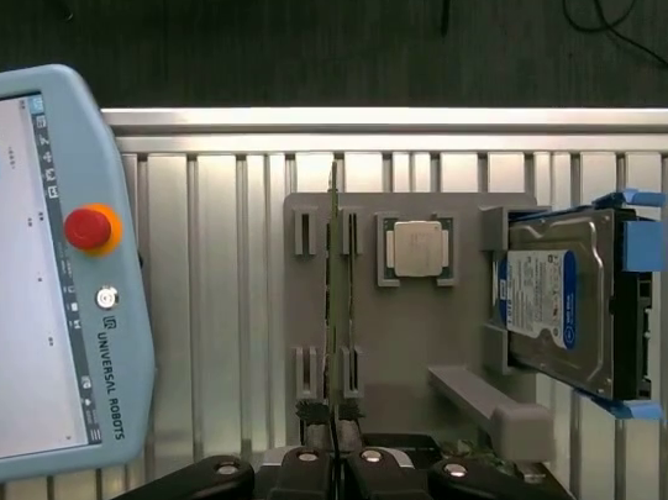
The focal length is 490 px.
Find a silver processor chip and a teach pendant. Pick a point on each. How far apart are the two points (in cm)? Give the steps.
Silver processor chip: pixel (417, 247), depth ~ 38.1 cm
Teach pendant: pixel (14, 273), depth ~ 35.5 cm
Offset in the image plane ~ 30.3 cm
Depth offset = 38.1 - 35.5 = 2.6 cm
Distance = sqrt(offset in the image plane**2 + depth offset**2) = sqrt(30.3**2 + 2.6**2) = 30.4 cm
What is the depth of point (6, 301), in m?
0.355
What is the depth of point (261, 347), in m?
0.399
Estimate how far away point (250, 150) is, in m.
0.395
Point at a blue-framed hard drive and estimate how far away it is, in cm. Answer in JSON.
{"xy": [563, 305], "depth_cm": 29.1}
